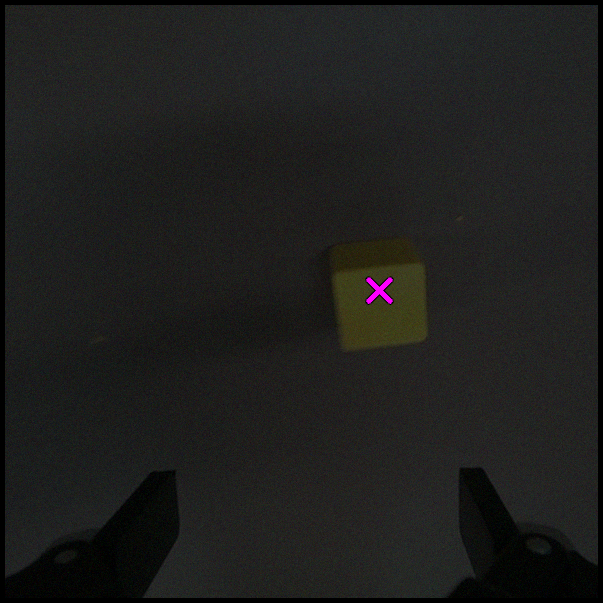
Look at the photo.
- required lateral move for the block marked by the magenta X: Right
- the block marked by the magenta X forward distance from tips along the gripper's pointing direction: 98 mm
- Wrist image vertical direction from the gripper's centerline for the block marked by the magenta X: Up
